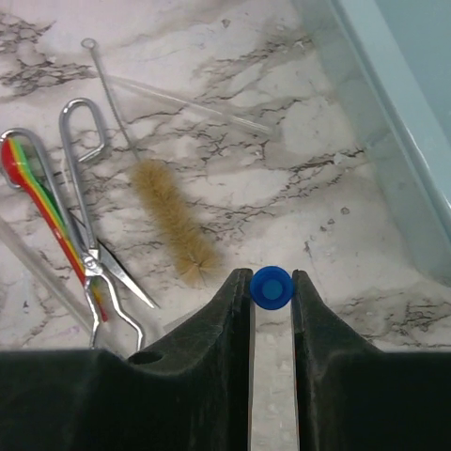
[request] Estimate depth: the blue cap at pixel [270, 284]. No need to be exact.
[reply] 12 cm
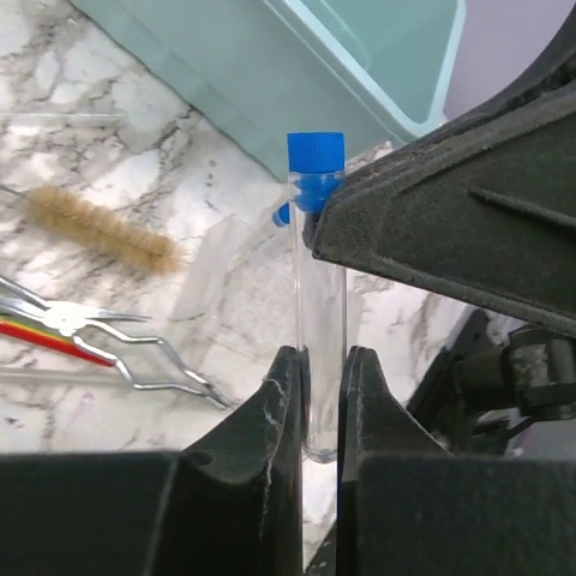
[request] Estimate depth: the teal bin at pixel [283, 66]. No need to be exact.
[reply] 33 cm
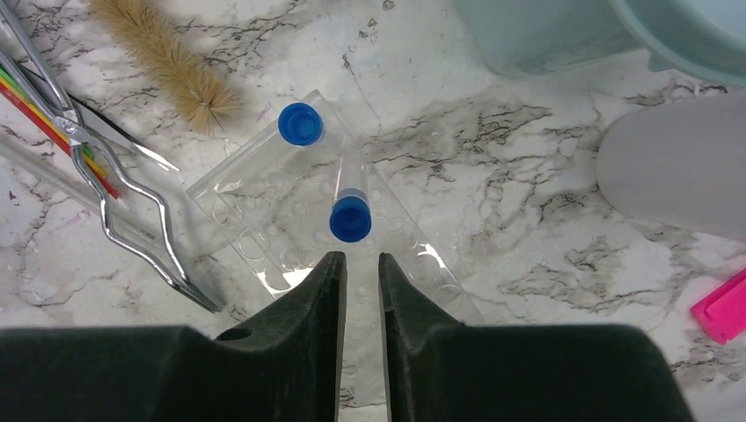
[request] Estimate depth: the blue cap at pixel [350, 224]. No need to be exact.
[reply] 12 cm
